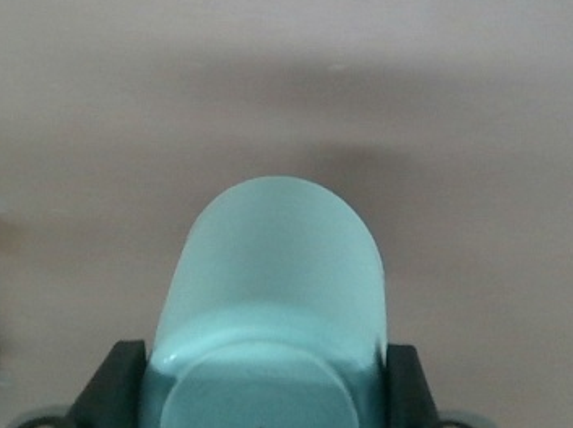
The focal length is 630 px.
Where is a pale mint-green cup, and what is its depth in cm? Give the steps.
Location: (262, 396)
Edge pixels: (152, 352), (383, 357)
Apparent span = √((383 - 152)² + (357 - 352)²) = 231 px
True span ≈ 5.2 cm
Depth = focal length · true span / apparent span = 630 · 5.2 / 231 = 14.2 cm
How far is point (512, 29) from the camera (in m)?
0.376
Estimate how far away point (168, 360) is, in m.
0.137
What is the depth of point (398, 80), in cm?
38.7
